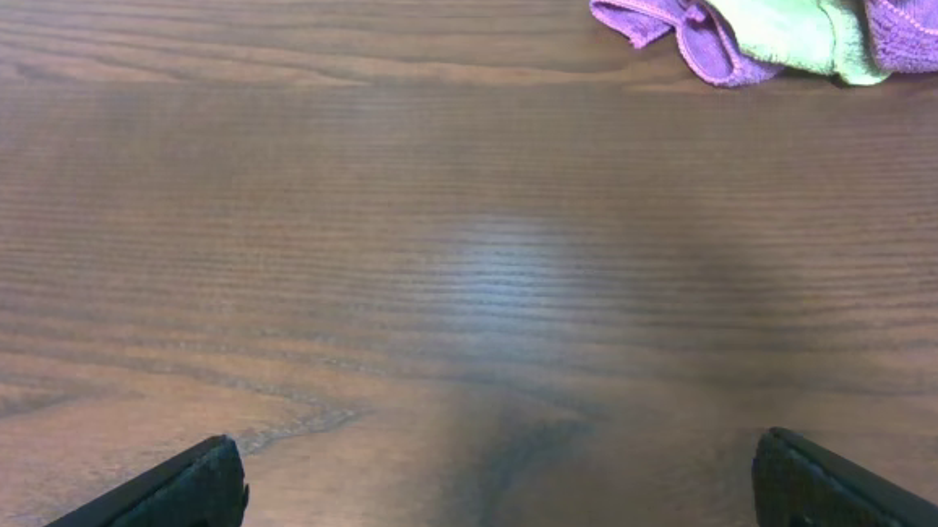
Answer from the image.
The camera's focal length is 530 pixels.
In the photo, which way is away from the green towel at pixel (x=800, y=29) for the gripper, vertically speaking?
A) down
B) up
A)
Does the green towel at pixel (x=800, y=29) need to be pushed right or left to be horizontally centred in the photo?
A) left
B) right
A)
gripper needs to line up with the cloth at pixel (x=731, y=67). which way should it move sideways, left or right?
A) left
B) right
B)
